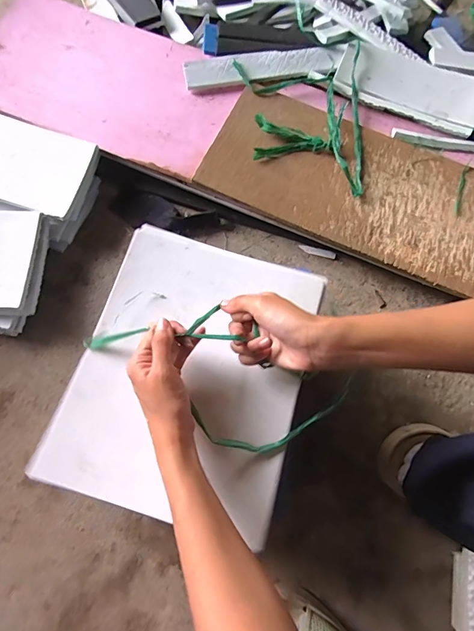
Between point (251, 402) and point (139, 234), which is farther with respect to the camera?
point (139, 234)

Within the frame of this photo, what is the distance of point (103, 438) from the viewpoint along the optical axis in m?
0.386

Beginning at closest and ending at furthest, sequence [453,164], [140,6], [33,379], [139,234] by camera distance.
[139,234], [33,379], [453,164], [140,6]

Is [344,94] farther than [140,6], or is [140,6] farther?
[140,6]

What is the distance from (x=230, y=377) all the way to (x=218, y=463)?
8.5 centimetres

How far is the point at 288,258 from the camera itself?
0.637 metres

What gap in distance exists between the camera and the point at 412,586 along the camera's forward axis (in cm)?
50.1

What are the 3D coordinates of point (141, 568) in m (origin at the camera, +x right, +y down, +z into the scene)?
(-0.122, 0.323, 0.498)

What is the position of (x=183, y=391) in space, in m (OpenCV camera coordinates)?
(-0.047, 0.067, 0.342)

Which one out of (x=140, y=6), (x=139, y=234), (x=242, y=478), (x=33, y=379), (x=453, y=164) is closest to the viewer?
(x=242, y=478)

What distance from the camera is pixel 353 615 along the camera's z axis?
481 millimetres

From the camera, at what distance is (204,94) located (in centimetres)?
67.0

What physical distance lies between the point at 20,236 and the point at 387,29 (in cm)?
71.9

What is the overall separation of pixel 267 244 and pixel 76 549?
51.3cm

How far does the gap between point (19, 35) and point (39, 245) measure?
431 millimetres

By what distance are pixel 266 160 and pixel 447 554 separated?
0.614m

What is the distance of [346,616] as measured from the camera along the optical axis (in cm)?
48.0

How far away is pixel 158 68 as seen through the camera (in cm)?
69.6

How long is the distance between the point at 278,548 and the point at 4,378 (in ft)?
1.483

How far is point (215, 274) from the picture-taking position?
1.457ft

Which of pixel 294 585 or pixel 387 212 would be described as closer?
pixel 294 585

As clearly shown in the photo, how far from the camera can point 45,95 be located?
661mm

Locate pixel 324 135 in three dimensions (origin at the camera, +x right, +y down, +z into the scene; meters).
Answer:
(0.145, -0.298, 0.644)
